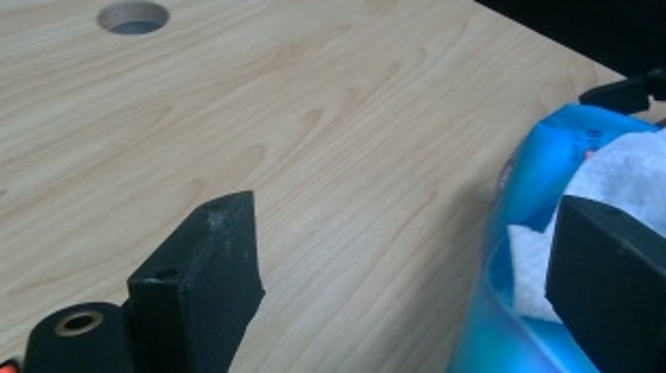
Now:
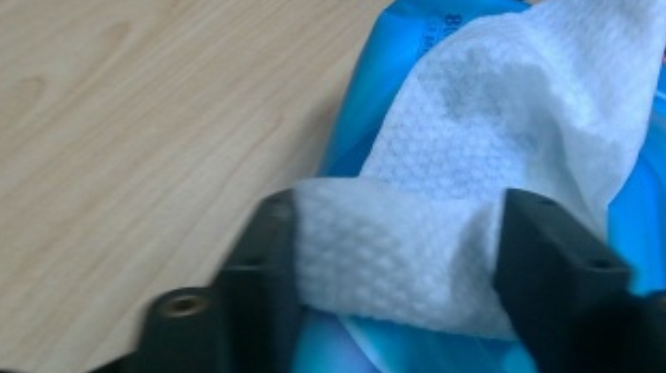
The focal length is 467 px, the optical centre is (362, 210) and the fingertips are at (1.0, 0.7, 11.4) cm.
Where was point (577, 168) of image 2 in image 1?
out of view
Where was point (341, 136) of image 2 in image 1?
[512, 210]
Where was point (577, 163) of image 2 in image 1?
out of view
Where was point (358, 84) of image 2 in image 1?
[521, 173]
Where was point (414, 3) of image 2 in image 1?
[563, 119]
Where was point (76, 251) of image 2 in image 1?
[290, 275]
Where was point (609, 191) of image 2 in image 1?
out of view
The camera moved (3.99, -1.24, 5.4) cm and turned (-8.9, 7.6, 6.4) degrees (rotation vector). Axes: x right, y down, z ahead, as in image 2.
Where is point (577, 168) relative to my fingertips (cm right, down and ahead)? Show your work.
Match in image 1: out of view, so can't triangulate
Estimated depth ≈ 11.1 cm
Right of the camera = (x − centre x) × depth ÷ focal length = (577 − 362) × 11.1 ÷ 467 = 5.1 cm
Down from the camera = (y − centre y) × depth ÷ focal length = (168 − 210) × 11.1 ÷ 467 = -1.0 cm
From the fingertips = (right, down, depth) − fingertips = (5.1, -1.0, 11.1) − (1.0, 0.7, 11.4) = (4.1, -1.7, -0.3) cm
Is that point where the fingertips would close? maybe
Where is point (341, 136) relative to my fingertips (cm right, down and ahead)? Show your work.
Match in image 1: (512, 210)
Lens distortion: small
Corrected for the turn = (512, 210) rotated by (8.9, -7.6, -6.4) degrees = (443, 125)
Parallax in x = 443 − 341 = 102 px
Pixels from centre = 443 − 362 = 81 px
Depth = (focal length × move right − pixels from centre × move ahead) ÷ parallax = (467 × 3.99 − 81 × 5.4) ÷ 102 = (1863.33 − 437.4) ÷ 102 = 1425.93 ÷ 102 = 14.0 cm
Right of the camera = (x − centre x) × depth ÷ focal length = (341 − 362) × 14.0 ÷ 467 = -0.6 cm
Down from the camera = (y − centre y) × depth ÷ focal length = (136 − 210) × 14.0 ÷ 467 = -2.2 cm
From the fingertips = (right, down, depth) − fingertips = (-0.6, -2.2, 14.0) − (1.0, 0.7, 11.4) = (-1.6, -2.9, 2.6) cm
Is that point where the fingertips would close? no
